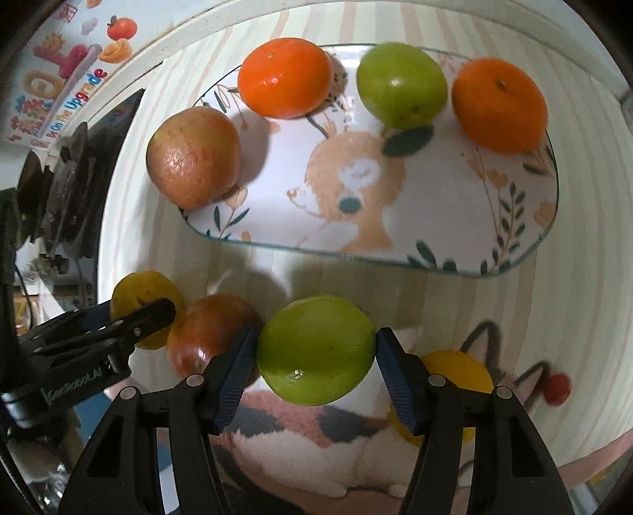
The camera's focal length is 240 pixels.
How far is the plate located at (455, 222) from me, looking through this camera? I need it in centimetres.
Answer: ~12.1 cm
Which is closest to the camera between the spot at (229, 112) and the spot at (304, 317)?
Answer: the spot at (304, 317)
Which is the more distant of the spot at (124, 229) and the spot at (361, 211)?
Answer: the spot at (124, 229)
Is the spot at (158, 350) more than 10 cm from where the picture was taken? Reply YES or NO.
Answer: YES
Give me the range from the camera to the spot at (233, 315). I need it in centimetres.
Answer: ~12.5 cm
